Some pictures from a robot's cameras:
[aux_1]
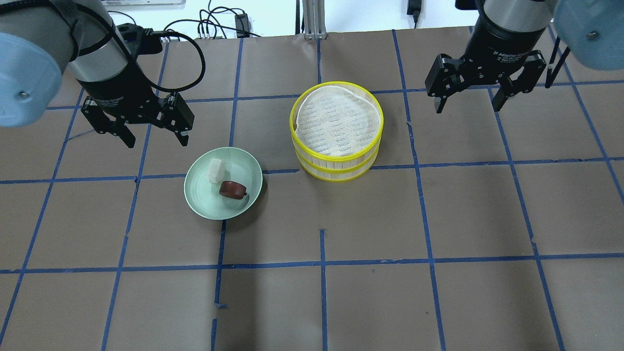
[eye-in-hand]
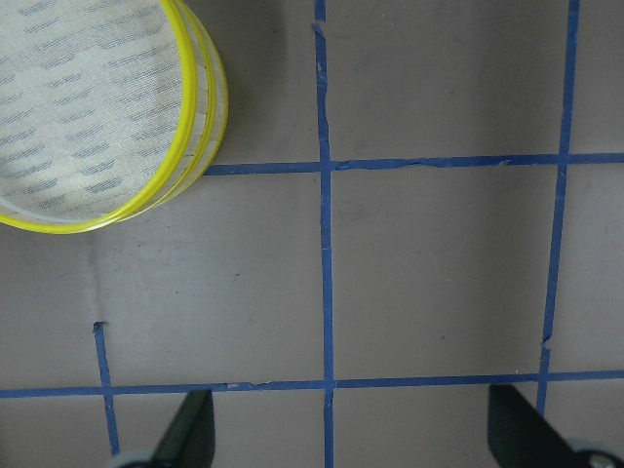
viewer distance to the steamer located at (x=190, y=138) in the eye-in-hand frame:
34cm.
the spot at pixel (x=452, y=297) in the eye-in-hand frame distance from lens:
48cm.
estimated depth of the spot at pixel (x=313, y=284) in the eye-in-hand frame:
48cm.
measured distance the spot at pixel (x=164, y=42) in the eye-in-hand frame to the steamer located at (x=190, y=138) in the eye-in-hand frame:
7cm.
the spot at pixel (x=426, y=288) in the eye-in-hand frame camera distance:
48cm.
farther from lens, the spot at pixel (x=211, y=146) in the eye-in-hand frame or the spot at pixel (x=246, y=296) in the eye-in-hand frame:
The spot at pixel (x=246, y=296) in the eye-in-hand frame.
